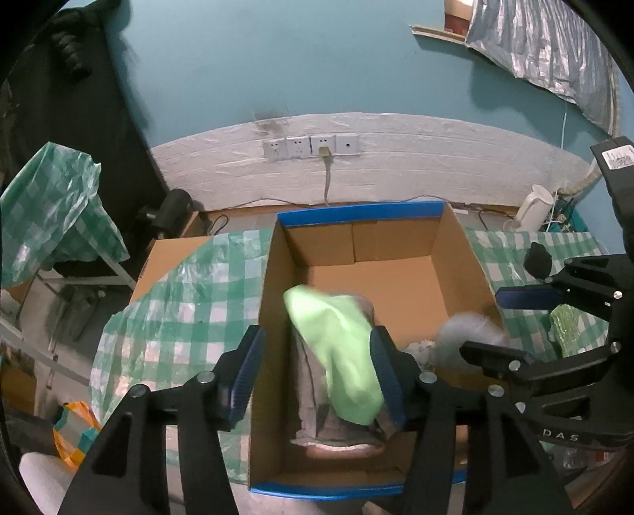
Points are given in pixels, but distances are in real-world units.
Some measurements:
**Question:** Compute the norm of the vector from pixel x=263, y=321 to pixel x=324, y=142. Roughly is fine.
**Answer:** Around 73cm

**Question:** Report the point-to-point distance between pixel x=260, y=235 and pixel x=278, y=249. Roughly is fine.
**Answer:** Around 13cm

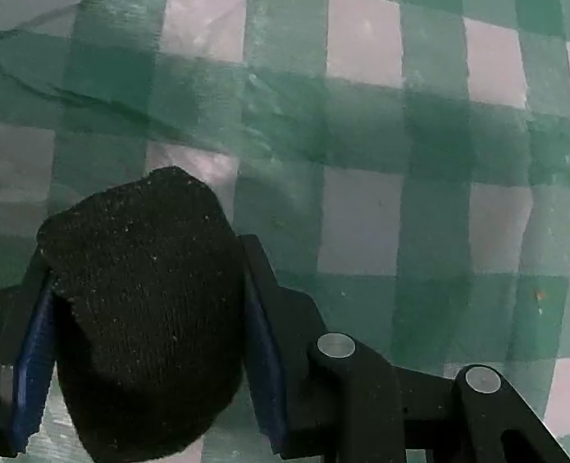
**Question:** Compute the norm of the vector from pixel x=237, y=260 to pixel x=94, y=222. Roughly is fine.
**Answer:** Around 3cm

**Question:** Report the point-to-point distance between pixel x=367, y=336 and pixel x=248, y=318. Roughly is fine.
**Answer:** Around 8cm

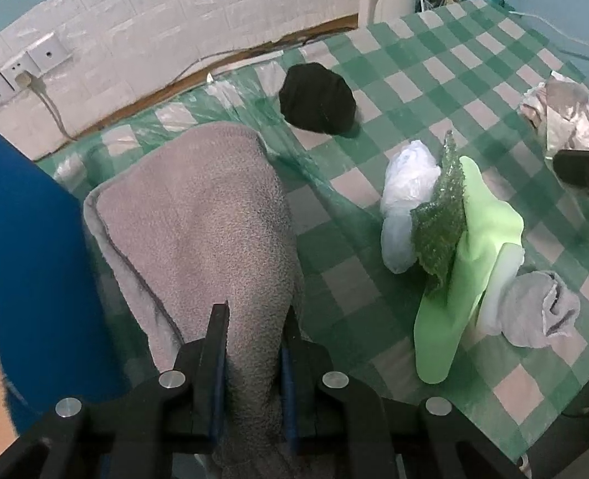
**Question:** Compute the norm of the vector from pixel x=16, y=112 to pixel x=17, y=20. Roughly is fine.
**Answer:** Around 26cm

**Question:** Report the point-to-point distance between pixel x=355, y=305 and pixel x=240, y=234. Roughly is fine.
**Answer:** Around 13cm

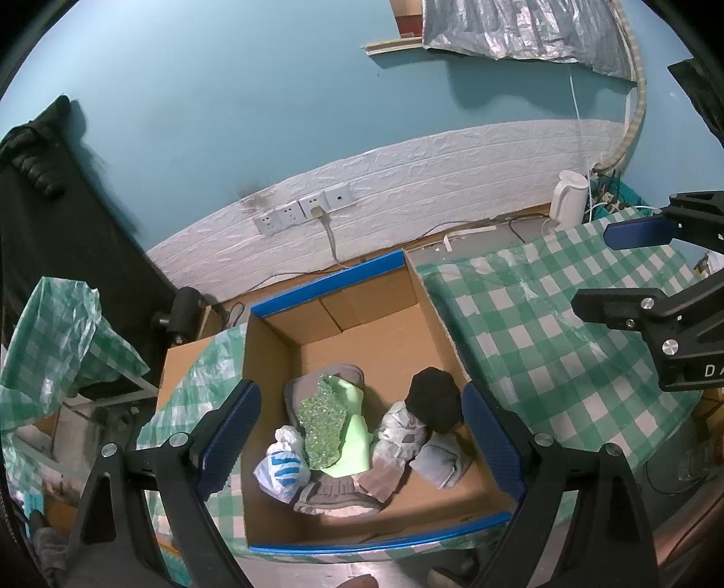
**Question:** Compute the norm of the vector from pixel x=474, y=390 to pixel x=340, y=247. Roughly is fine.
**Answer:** Around 94cm

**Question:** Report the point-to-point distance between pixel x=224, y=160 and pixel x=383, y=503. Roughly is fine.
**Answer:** Around 90cm

